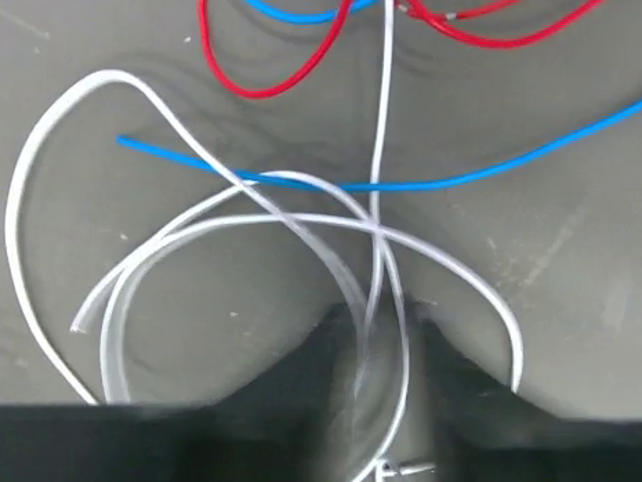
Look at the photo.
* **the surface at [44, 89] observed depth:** 154mm
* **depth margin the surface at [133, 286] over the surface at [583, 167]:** 27mm
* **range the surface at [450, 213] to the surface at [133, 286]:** 94mm
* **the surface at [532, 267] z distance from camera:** 144mm
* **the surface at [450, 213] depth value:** 144mm
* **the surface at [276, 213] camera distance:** 152mm
